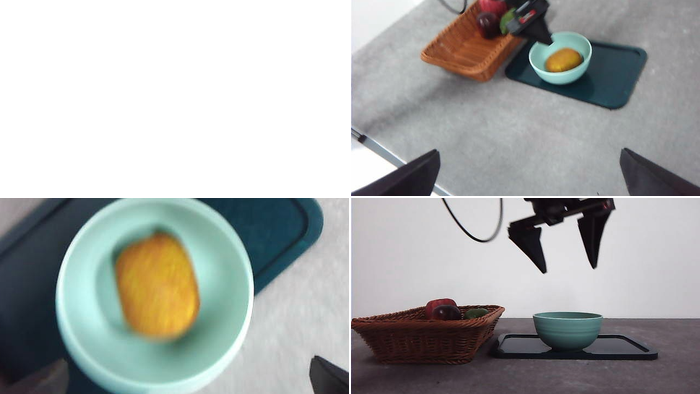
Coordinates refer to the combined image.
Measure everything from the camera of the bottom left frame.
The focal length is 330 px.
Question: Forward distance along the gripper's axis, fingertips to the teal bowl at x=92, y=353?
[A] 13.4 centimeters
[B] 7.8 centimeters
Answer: [B]

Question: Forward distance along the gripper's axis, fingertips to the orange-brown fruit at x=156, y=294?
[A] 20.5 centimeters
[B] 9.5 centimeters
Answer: [B]

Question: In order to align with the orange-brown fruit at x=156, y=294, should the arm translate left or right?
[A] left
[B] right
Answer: [A]

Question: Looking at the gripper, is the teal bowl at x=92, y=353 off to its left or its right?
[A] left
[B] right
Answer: [A]

